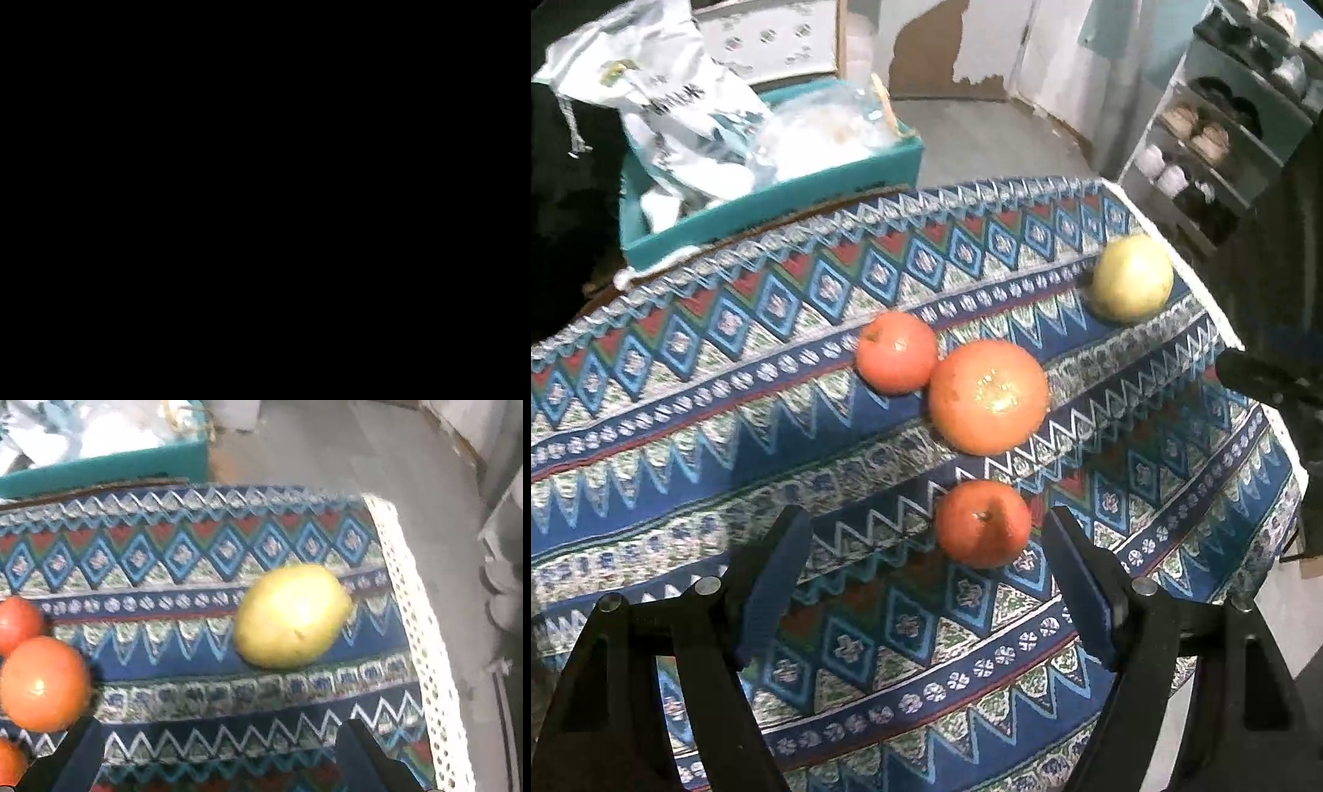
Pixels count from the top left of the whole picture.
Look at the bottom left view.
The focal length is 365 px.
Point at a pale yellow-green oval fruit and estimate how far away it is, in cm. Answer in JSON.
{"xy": [293, 615], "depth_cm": 20.8}
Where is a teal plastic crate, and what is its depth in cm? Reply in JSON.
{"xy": [84, 470], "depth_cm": 39.5}
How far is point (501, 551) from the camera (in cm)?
79.9
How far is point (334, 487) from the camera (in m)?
0.921
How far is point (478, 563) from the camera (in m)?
0.818
